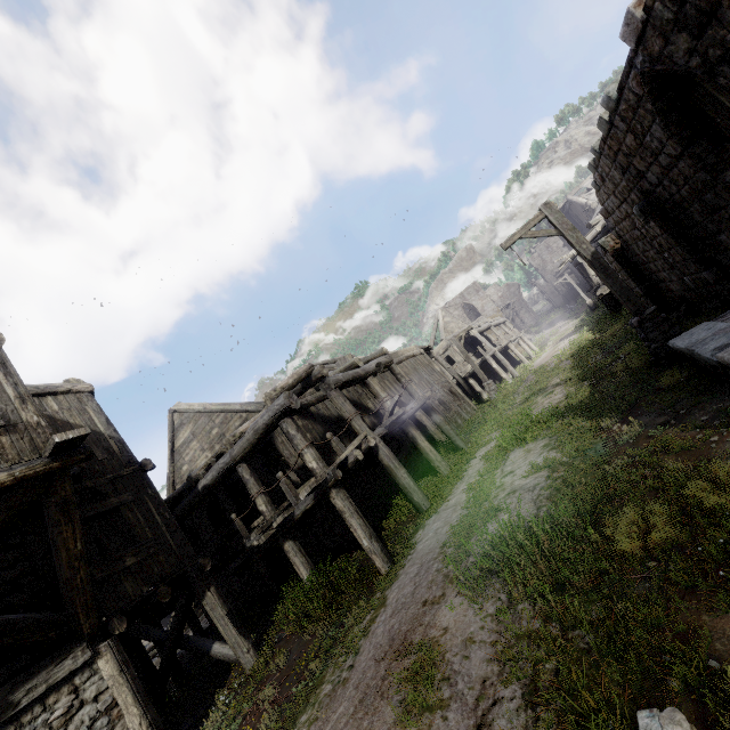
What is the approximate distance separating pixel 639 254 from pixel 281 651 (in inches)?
626

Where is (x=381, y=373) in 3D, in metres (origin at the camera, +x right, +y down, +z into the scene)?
(0.87, 0.45, 19.16)

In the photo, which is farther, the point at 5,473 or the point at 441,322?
the point at 441,322

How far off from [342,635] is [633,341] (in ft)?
38.5

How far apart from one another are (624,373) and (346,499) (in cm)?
773

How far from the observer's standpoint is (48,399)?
880cm

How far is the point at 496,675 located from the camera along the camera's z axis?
3.60 metres

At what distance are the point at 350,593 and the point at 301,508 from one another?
2235 millimetres

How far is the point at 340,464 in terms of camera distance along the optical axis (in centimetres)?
977

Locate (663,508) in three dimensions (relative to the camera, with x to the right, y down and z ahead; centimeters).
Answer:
(359, 173, 440)

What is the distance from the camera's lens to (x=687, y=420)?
5770mm

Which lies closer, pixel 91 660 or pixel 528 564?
pixel 528 564

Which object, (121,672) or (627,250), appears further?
(627,250)

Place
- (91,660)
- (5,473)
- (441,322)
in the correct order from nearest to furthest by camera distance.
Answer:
(5,473)
(91,660)
(441,322)

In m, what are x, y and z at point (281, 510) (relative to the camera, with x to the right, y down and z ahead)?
(-2.32, 4.02, 10.10)

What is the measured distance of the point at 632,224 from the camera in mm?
11336

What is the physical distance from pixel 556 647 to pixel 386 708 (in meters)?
2.15

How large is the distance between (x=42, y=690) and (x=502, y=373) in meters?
26.0

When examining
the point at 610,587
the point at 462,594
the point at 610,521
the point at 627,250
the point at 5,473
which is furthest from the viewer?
the point at 627,250

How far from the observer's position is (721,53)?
489cm

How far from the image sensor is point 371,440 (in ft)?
34.4

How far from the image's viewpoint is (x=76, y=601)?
20.8ft

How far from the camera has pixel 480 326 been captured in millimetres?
31234
